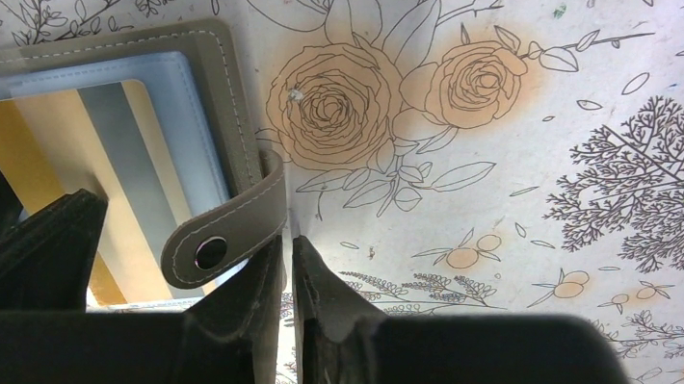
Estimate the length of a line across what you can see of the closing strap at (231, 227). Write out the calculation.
Actual span: about 4.5 cm
Endpoints: (170, 283), (284, 179)
Span in pixels = sqrt((284 - 170)^2 + (283 - 179)^2) = 154 px
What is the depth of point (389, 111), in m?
0.124
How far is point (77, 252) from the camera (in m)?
0.122
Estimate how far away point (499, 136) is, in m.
0.128
